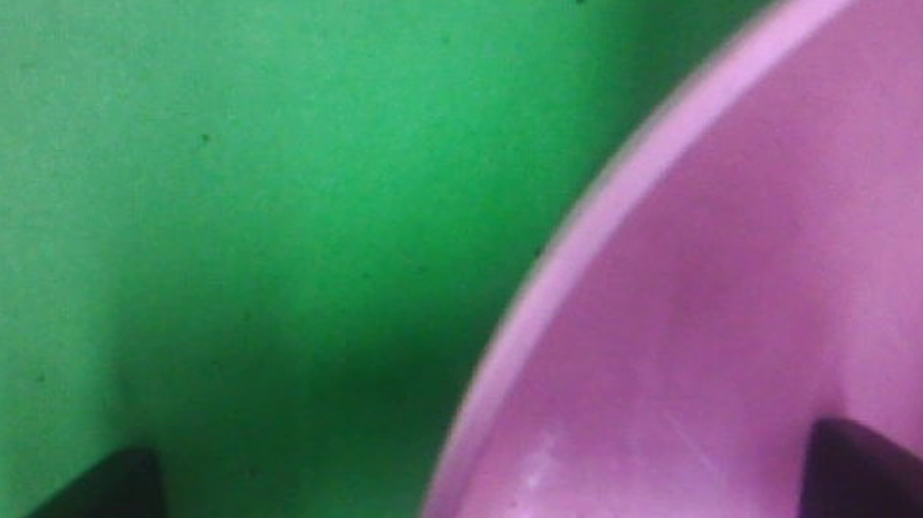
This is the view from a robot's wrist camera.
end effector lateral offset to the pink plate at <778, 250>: right by 1.4 in
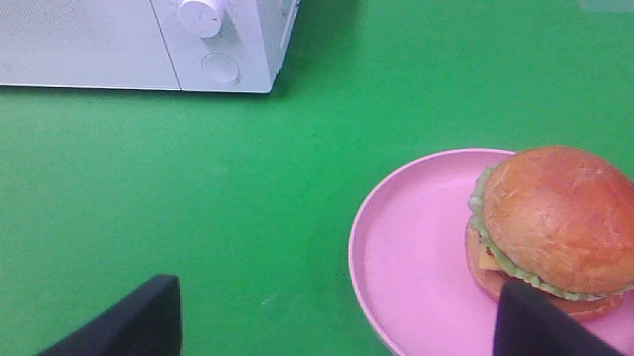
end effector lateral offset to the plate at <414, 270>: right by 2.2 in
